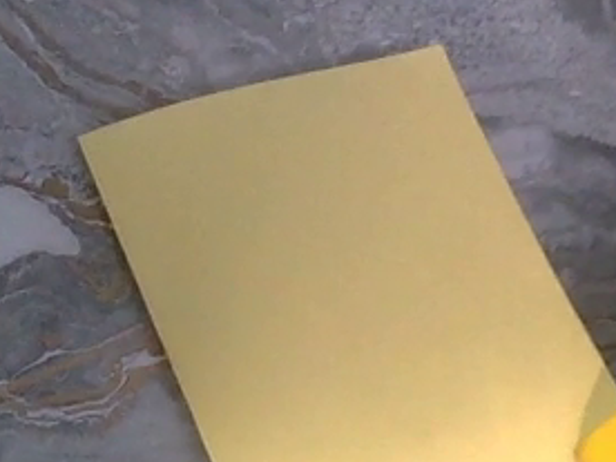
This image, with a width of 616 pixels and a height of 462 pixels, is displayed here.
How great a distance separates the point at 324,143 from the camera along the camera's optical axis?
0.222 metres

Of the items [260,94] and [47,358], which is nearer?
[47,358]

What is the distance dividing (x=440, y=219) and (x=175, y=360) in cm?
7.8

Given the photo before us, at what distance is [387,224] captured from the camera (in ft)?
0.728

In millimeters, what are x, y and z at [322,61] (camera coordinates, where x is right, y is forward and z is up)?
(4, 229, 43)

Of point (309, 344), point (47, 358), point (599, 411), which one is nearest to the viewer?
point (47, 358)

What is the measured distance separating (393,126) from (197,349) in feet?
0.260

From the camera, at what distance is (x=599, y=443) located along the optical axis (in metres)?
0.202

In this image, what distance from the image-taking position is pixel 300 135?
0.220 metres

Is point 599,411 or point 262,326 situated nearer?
point 262,326

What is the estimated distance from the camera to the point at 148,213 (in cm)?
20.0

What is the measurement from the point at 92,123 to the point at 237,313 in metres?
0.053

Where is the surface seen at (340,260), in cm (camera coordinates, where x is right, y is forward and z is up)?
(0.8, 21.4, -0.7)

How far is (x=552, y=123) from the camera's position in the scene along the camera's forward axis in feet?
0.825

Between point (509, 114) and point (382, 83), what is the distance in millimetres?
40

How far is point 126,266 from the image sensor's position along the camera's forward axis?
19.5 centimetres

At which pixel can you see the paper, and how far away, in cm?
[344,391], 20.4 cm

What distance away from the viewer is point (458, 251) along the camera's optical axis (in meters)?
0.227
